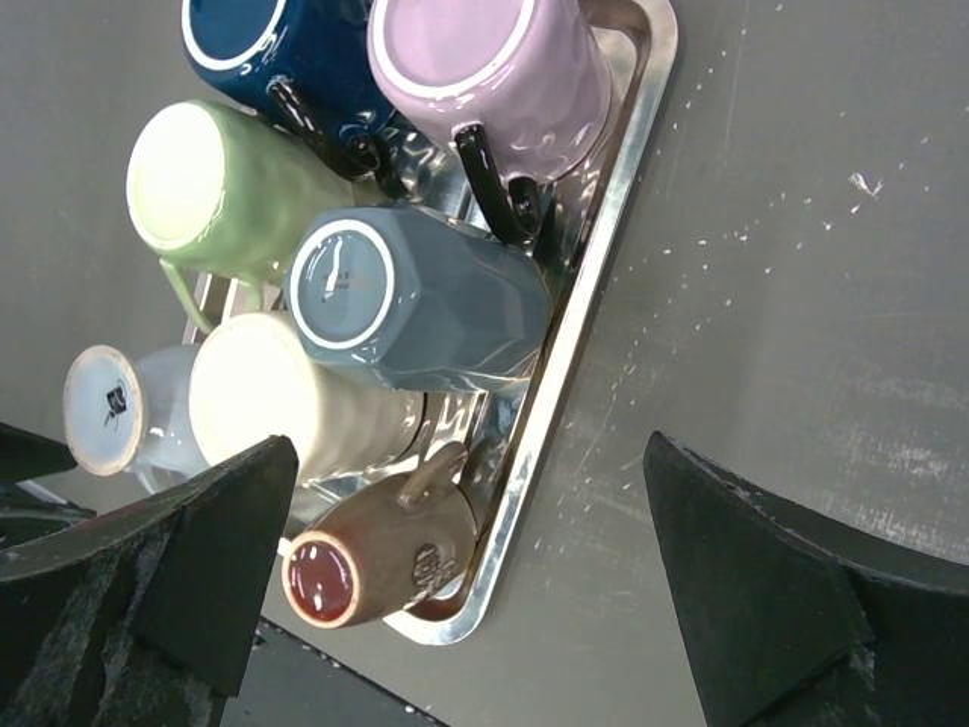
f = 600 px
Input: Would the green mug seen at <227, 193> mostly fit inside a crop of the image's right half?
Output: no
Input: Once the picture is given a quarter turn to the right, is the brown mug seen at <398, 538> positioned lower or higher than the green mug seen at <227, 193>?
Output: lower
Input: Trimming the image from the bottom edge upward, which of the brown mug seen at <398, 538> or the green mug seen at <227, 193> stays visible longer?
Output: the green mug
